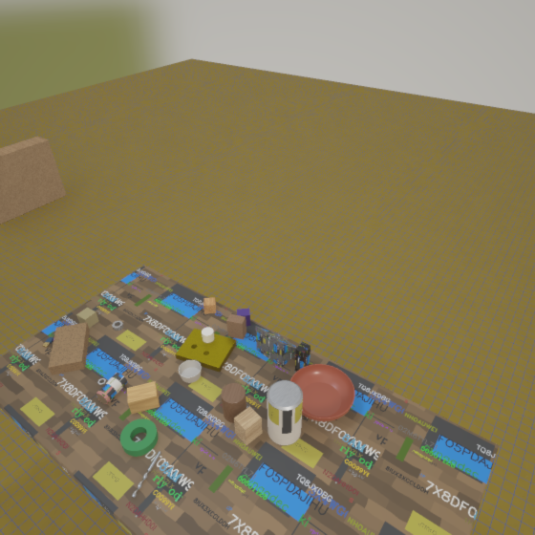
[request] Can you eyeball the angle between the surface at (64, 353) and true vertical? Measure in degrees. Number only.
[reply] 90
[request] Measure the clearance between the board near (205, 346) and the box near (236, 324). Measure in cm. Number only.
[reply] 1.6
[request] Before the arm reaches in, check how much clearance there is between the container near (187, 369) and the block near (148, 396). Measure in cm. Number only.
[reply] 5.5
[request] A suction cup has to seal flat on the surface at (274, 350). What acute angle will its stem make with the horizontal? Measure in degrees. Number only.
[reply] 0
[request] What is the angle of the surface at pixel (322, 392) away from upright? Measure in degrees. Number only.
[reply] 90
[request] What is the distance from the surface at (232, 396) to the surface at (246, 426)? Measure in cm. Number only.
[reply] 6.5
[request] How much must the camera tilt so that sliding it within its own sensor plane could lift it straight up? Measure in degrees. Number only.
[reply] 37
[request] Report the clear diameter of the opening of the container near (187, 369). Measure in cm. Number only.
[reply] 4.8
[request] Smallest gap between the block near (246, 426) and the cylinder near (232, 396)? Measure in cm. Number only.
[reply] 1.3
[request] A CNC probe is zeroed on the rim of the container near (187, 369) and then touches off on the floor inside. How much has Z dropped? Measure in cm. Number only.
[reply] 2.0
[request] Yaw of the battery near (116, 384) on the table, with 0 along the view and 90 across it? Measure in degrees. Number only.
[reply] 28
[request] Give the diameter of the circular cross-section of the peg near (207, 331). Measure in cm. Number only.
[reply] 2.8
